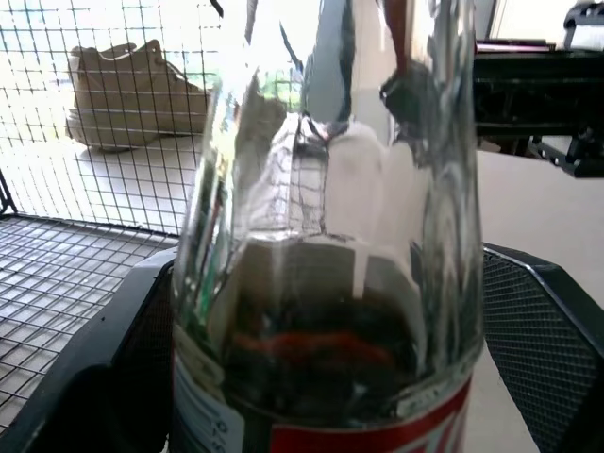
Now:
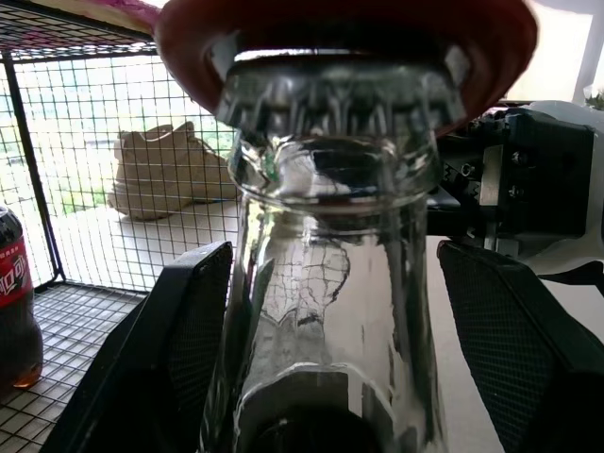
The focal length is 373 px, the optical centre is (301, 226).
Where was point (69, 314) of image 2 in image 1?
[20, 248]
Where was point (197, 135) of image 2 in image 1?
[164, 56]
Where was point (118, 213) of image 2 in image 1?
[75, 147]
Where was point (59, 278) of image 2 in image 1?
[10, 211]
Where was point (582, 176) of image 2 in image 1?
out of view
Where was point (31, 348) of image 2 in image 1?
out of view
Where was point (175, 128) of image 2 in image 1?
[138, 47]
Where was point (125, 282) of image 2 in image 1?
[85, 214]
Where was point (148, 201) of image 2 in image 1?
[110, 132]
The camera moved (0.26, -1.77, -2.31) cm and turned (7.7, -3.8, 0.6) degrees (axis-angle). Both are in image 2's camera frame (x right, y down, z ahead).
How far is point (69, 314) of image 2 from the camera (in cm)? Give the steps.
Match in image 1: (20, 248)
Lens distortion: small
Without the rotation = (20, 248) rotated by (-7.7, 3.8, -0.6) degrees = (53, 300)
Shift in x = 53 - 69 = -16 px
Pixels from centre = 53 - 301 = -248 px
Depth = (focal length * move right - pixels from centre * move ahead) / shift = (373 * 0.26 - (-248) * (-2.31)) / (-16) = (96.98 - 572.88) / (-16) = -475.9 / (-16) = 29.7 cm
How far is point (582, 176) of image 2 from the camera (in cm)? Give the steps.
Match in image 1: out of view, so can't triangulate
Estimated depth ≈ 12.3 cm
